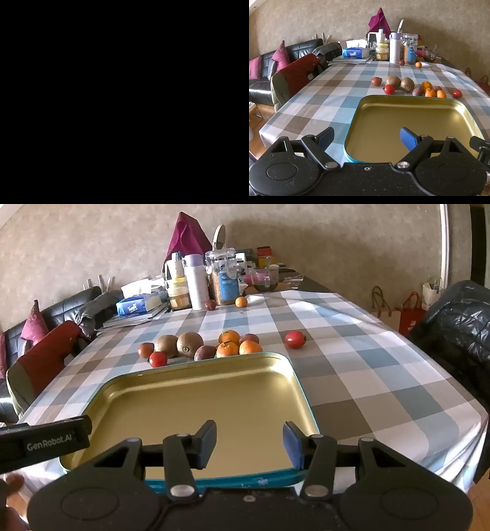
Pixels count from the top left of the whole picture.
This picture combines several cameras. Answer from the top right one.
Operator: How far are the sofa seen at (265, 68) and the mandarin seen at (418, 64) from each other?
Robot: Approx. 281.4cm.
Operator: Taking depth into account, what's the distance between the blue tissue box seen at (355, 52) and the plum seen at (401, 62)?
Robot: Approx. 30.8cm.
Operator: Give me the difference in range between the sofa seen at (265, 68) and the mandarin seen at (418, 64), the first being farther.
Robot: Approx. 121.8cm.
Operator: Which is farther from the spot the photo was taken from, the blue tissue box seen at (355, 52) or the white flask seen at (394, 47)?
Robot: The blue tissue box.
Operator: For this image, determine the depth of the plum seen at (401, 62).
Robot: Approx. 65.4cm.
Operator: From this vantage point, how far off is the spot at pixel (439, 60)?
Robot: Approx. 84.3cm.
